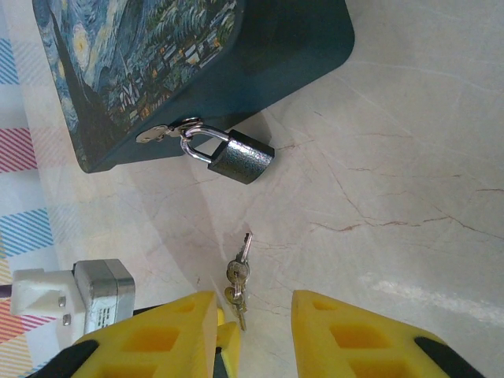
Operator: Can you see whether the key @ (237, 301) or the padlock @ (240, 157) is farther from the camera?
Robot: The key lies farther out.
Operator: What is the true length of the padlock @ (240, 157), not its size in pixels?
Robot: It's 2.0 inches long.
